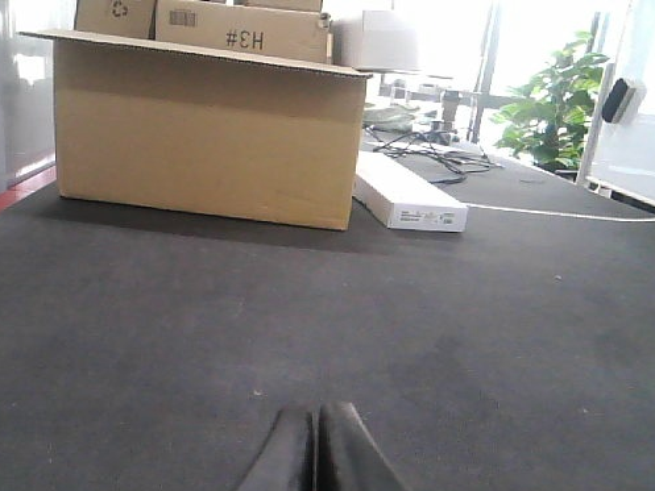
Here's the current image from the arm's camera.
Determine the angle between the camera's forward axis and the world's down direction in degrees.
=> Approx. 75°
